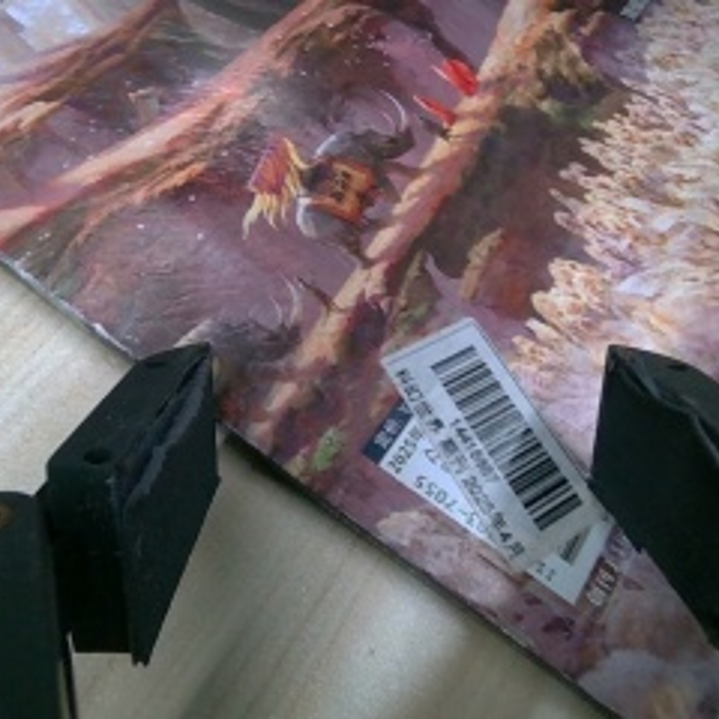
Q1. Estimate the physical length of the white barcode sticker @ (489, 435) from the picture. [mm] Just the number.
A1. 40

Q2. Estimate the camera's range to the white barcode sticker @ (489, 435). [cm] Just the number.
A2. 10.8

